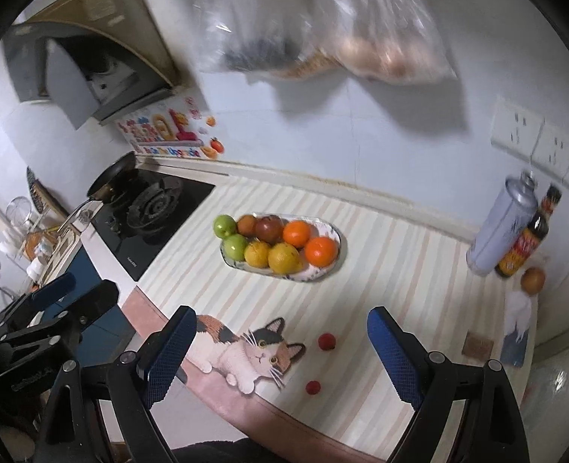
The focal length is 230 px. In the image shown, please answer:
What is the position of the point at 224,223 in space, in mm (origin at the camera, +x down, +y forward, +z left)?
(-18, 493, 130)

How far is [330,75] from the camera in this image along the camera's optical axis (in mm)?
330

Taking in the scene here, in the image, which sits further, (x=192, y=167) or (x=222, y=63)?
(x=192, y=167)

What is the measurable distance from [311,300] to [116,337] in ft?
4.794

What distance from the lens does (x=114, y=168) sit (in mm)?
892

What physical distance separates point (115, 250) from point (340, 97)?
81.1cm

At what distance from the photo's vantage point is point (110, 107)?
2.000ft

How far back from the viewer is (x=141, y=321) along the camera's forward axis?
46.6 cm

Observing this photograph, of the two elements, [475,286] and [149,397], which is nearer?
[149,397]

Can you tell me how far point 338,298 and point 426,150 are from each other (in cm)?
31.7

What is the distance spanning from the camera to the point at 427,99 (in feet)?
0.881

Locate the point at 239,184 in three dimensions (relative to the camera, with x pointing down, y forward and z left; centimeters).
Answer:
(-14.2, 68.8, 13.6)

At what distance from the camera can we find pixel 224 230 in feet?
1.614

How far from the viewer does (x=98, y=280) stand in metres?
0.941

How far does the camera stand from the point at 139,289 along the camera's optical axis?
1.746 ft

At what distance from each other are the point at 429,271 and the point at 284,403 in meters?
0.365

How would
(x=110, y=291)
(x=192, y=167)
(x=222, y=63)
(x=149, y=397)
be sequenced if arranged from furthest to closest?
(x=192, y=167) > (x=222, y=63) > (x=110, y=291) > (x=149, y=397)

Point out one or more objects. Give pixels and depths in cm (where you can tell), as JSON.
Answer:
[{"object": "oval plate", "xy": [309, 271], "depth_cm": 44.7}, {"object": "brown round fruit", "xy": [533, 280]}]
